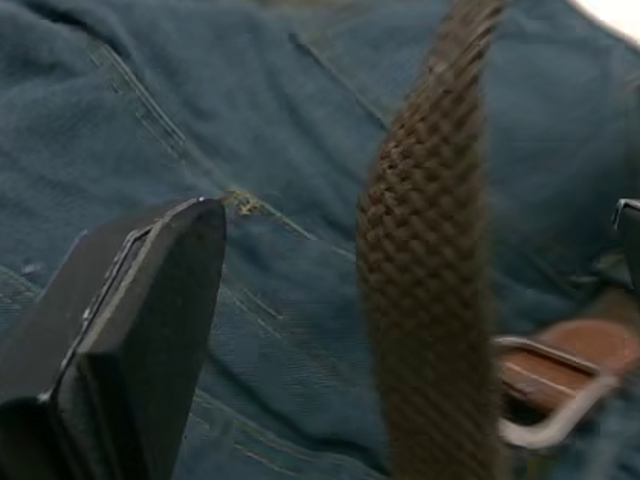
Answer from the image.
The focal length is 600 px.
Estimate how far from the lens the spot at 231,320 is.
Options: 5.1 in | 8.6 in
8.6 in
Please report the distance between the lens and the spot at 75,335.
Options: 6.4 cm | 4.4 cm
6.4 cm
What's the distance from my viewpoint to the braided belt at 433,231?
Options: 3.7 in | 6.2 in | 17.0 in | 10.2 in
3.7 in
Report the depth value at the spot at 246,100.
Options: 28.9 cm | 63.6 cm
28.9 cm
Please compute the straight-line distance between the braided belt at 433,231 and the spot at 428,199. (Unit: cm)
0.5 cm
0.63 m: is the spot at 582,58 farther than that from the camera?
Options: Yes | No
No
